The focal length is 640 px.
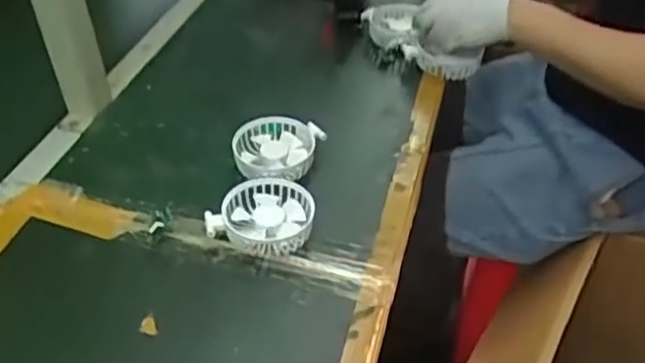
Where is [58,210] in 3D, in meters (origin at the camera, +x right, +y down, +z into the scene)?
(-0.267, 0.030, 0.637)

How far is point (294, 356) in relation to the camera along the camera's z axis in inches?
20.87

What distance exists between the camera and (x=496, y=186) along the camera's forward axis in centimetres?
83.5

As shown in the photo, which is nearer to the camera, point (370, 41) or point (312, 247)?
point (312, 247)

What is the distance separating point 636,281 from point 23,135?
0.873 meters

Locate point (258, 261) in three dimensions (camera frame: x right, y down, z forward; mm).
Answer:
(-61, 76, 598)

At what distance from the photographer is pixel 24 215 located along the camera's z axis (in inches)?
25.11

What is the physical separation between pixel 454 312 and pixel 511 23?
0.545 meters

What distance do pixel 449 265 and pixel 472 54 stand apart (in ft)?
1.196

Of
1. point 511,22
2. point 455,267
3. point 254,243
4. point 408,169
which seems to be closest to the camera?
point 254,243

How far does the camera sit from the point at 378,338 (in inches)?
21.36

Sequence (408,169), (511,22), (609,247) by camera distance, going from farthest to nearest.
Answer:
(609,247) > (511,22) > (408,169)

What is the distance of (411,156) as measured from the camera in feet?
2.367

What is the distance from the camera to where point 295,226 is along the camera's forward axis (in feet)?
1.998

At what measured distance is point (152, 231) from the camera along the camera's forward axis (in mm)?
602

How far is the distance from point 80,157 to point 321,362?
365mm

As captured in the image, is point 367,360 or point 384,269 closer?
point 367,360

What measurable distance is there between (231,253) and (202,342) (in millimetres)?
99

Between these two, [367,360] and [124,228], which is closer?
[367,360]

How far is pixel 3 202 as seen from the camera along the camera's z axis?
654 millimetres

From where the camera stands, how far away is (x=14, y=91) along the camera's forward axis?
73.3 cm

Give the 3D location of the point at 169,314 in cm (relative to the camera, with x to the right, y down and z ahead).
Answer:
(-13.4, 11.7, 55.3)
